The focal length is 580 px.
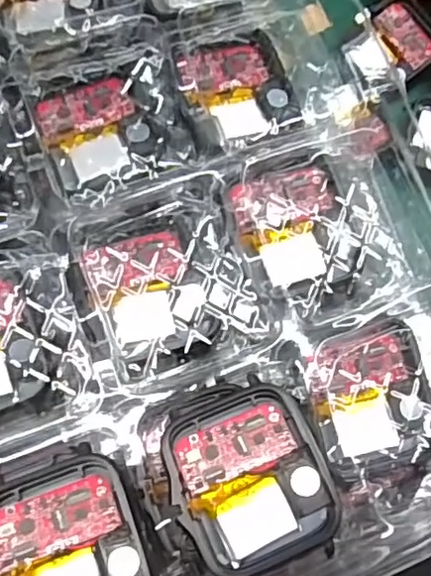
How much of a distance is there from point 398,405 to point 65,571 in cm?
10.0

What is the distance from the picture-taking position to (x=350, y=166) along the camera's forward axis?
0.589 feet

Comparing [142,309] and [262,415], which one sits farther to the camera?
[142,309]

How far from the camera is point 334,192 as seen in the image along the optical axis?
17.9 centimetres

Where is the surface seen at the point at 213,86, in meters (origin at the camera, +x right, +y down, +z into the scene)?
(0.000, -0.066, 0.201)

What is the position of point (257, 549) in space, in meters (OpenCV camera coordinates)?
(0.010, 0.065, 0.138)

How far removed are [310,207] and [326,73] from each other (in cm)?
5.1

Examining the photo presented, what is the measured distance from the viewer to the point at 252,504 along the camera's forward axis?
143mm

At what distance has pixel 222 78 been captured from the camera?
20.2 cm

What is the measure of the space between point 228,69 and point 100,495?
0.467 ft

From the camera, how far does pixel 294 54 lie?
7.99 inches

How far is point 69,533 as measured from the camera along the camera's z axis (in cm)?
13.8

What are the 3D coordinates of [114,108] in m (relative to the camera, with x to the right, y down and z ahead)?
(-0.032, -0.057, 0.195)

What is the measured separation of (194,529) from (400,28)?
0.239 metres

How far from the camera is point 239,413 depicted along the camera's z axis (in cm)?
15.1

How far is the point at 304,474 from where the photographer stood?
143 mm

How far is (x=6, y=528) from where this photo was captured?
138 mm
